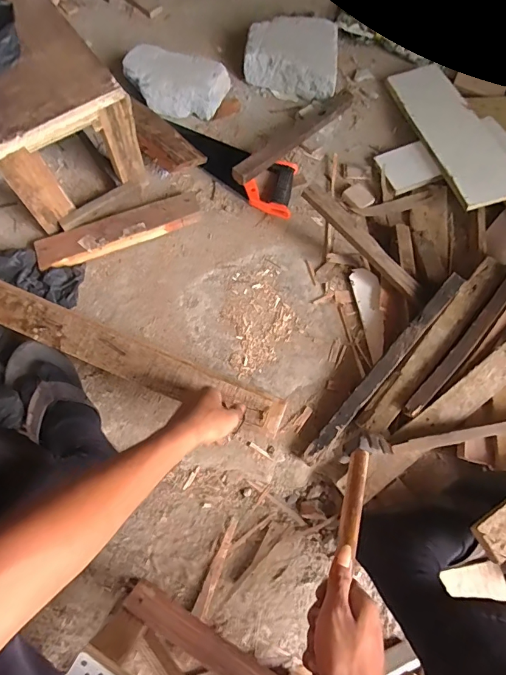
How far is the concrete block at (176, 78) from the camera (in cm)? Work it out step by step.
Edges: (122, 62), (230, 87)
Actual span ~ 24.1 cm
Apparent span = sqrt((230 - 122)**2 + (87 - 62)**2) = 111 px
Focal length ~ 410 px
Depth = focal length * actual span / apparent span = 410 * 24.1 / 111 = 89.0 cm
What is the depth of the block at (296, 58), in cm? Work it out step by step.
Edges: (243, 58), (337, 58)
Actual span ~ 21.3 cm
Apparent span = 337 - 243 = 94 px
Depth = focal length * actual span / apparent span = 410 * 21.3 / 94 = 92.9 cm
